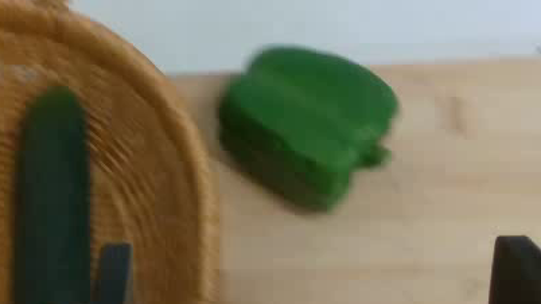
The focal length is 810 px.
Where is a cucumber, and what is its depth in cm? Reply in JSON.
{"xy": [51, 201], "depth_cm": 39.5}
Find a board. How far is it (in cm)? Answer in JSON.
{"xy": [419, 253], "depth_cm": 42.3}
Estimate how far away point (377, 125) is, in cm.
38.9
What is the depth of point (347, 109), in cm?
39.1
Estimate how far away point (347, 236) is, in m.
0.429
